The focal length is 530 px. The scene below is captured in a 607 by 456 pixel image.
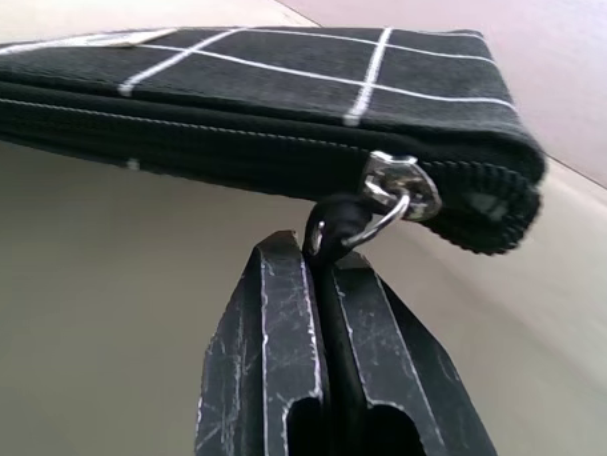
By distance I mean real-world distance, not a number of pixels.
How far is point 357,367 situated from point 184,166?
0.046m

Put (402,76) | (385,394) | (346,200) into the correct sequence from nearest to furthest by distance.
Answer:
1. (385,394)
2. (346,200)
3. (402,76)

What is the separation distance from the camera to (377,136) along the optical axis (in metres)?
0.082

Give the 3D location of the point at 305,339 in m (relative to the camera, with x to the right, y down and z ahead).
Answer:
(0.000, 0.013, 0.065)

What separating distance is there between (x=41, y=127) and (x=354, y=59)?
0.243ft

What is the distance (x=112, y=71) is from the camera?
0.348 feet

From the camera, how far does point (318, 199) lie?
3.38 inches

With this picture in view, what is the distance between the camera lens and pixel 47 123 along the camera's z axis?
93 mm

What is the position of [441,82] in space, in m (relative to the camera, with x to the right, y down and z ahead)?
(0.030, -0.032, 0.115)

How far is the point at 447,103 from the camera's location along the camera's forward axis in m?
0.099

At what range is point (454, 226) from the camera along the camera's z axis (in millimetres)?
87

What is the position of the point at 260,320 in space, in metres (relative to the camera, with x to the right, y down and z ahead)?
(-0.006, 0.012, 0.068)

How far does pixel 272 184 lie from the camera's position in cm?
8.6

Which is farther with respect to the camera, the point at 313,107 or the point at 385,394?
the point at 313,107

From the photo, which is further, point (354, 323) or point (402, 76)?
point (402, 76)

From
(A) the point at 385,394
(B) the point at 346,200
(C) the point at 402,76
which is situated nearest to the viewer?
(A) the point at 385,394

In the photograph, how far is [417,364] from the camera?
67mm

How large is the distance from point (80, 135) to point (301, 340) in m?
0.057

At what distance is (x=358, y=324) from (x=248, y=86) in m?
0.054

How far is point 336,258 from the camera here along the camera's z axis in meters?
0.082

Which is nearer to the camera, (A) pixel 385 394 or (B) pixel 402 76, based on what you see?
(A) pixel 385 394

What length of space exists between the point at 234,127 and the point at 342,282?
3.0 cm

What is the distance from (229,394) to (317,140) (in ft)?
0.133
